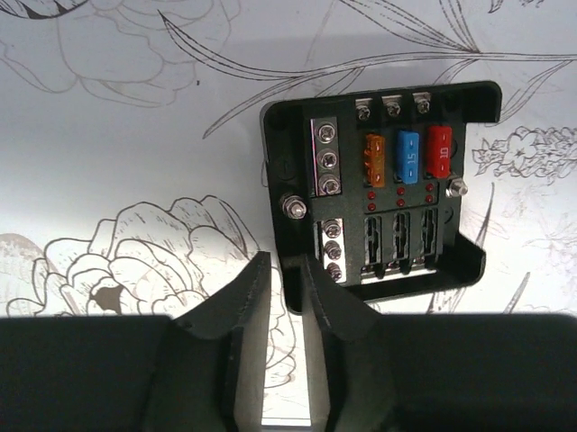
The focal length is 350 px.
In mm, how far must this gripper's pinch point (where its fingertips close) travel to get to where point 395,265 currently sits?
54

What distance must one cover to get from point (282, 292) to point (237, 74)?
0.343ft

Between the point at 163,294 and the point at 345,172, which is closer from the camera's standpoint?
the point at 345,172

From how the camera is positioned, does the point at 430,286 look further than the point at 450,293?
No

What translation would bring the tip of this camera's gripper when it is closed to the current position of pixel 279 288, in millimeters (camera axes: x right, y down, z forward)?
(1, 18, 29)

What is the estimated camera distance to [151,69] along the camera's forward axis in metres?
0.139

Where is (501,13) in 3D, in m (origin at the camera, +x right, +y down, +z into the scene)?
(0.092, -0.088, 0.150)

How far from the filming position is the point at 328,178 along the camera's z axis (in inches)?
5.34

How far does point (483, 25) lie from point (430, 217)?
0.283 ft

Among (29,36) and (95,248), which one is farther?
(95,248)

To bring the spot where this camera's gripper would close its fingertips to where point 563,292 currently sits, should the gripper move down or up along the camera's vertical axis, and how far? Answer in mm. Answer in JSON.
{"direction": "down", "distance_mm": 27}

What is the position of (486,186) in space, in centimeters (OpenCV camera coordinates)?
(10.0, -1.5, 17.7)

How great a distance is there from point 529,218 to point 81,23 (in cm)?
22.6

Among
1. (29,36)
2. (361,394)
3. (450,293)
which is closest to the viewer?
(361,394)

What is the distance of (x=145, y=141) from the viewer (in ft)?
0.483

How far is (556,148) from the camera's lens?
0.175 metres

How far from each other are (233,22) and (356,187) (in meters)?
0.081

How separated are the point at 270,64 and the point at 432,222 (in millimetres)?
95

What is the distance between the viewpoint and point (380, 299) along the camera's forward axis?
0.500ft

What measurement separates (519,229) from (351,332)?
0.166 m

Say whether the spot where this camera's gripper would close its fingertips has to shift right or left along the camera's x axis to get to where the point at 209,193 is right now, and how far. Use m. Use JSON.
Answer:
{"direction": "left", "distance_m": 0.029}

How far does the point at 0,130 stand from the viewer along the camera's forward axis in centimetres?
13.8

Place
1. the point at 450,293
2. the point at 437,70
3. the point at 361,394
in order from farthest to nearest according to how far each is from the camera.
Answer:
1. the point at 450,293
2. the point at 437,70
3. the point at 361,394

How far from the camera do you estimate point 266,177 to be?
160mm

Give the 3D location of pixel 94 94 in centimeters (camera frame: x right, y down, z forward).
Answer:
(-7.7, -4.9, 13.9)

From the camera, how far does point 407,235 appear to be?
0.152m

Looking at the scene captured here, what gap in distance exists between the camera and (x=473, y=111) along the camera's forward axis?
0.459 feet
